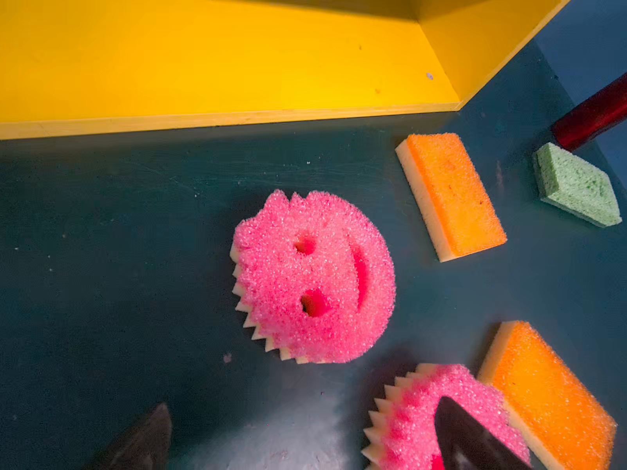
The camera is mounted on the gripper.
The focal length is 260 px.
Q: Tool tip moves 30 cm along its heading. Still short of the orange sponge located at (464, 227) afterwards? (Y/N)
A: N.
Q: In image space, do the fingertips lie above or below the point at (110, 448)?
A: Above.
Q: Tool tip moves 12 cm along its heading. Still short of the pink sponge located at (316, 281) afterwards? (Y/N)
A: N.
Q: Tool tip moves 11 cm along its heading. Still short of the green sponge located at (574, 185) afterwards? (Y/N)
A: Y.
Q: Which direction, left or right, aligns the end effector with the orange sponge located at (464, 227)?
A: Right.
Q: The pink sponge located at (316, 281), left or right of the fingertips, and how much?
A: 1.0 cm to the right.
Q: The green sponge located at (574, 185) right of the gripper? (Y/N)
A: Y.
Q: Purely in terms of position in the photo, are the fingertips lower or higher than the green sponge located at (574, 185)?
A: Lower.
